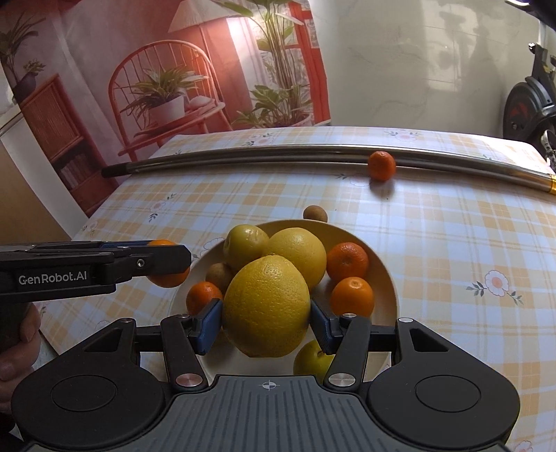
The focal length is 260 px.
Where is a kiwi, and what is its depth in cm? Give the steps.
Location: (315, 213)
Edges: (303, 211), (327, 214)
Size in the image = √((327 - 303)² + (214 - 211)²) = 24 px
Physical size ≈ 2.6 cm
Depth = focal length · physical size / size in the image = 260 · 2.6 / 24 = 28.2 cm
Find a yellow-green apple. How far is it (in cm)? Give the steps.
Location: (245, 245)
Edges: (224, 256), (264, 231)
Size in the image = √((264 - 224)² + (256 - 231)²) = 47 px
Physical size ≈ 4.4 cm
Depth = focal length · physical size / size in the image = 260 · 4.4 / 47 = 24.3 cm
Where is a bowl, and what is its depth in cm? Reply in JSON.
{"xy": [387, 279], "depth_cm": 19.6}
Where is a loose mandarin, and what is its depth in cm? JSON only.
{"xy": [381, 165], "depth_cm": 30.0}
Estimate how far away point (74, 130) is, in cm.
71.8
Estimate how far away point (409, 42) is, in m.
0.840
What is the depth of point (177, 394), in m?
0.053
